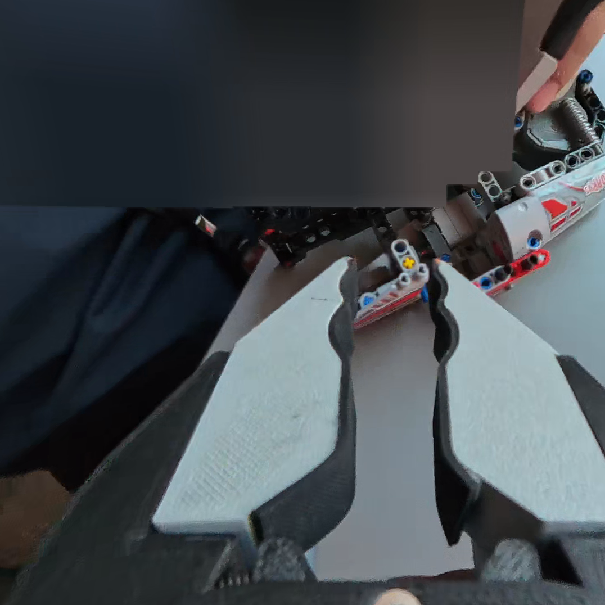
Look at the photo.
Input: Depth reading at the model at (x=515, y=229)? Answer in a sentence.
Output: Its depth is about 18.5cm.
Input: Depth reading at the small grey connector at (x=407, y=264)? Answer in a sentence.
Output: Its depth is about 19.2cm.
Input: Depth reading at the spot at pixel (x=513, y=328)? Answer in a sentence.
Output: Its depth is about 9.5cm.
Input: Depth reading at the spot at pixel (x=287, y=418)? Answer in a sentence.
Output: Its depth is about 8.1cm.
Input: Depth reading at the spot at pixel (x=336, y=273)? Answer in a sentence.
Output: Its depth is about 12.4cm.
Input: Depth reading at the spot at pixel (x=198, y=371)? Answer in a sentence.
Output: Its depth is about 9.6cm.
